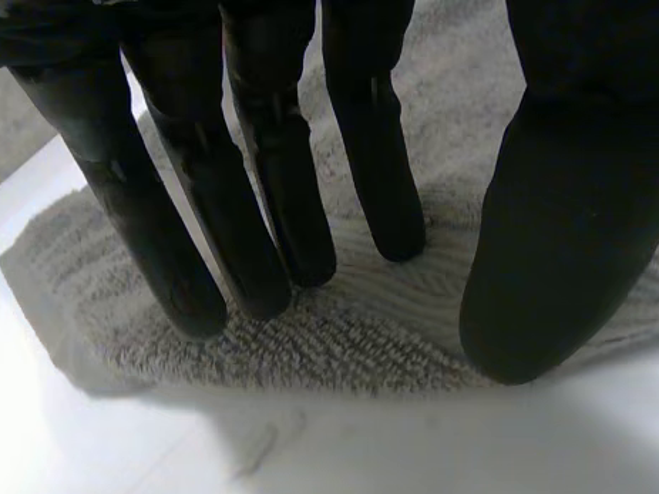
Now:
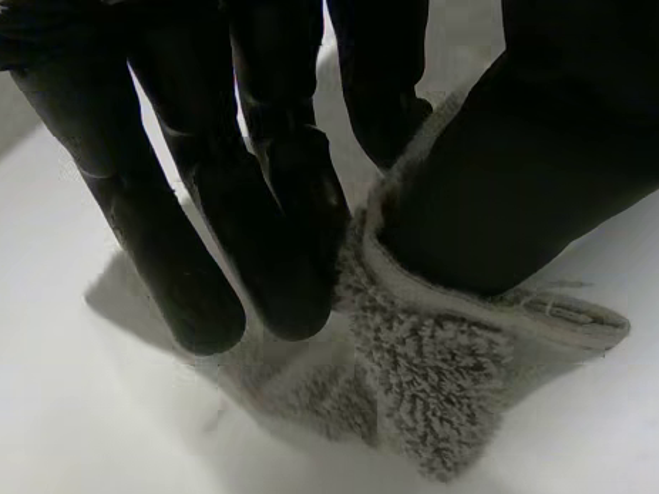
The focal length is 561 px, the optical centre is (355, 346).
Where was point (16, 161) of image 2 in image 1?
[43, 159]
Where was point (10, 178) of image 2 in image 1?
[34, 176]
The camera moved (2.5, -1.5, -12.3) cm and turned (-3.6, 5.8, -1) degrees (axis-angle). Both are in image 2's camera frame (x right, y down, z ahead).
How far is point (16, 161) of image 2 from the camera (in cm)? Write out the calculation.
In image 1: (43, 159)
Lens distortion: small
With the camera's turn undone = (43, 159) rotated by (3.6, -5.8, 1) degrees = (-41, 98)
Disparity in y = 98 - 161 = -63 px
Pixels from centre = 98 - 346 = -248 px
Depth = (focal length * move down - pixels from centre * move ahead) / disparity = (561 * (-1.5) - (-248) * (-12.3)) / (-63) = (-841.5 - 3050.4) / (-63) = -3891.9 / (-63) = 61.8 cm
